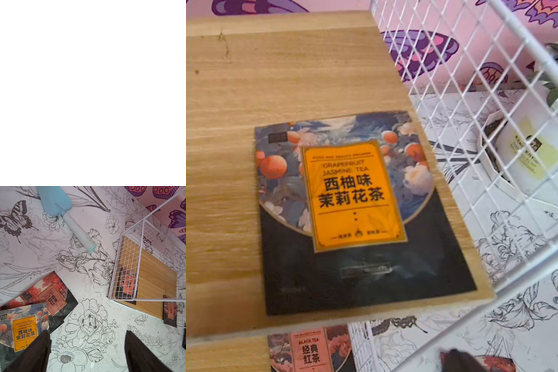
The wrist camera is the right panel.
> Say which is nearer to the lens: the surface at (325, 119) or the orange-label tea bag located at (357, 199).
The orange-label tea bag located at (357, 199) is closest.
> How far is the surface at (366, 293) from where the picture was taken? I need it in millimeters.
It's 139 millimeters away.
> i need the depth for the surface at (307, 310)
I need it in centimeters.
Around 13.0 centimeters.
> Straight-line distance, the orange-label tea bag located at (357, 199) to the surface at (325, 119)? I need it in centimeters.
Best guess: 4.9 centimeters.
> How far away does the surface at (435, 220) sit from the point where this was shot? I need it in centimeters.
About 16.3 centimeters from the camera.
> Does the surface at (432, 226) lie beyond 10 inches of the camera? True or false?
false
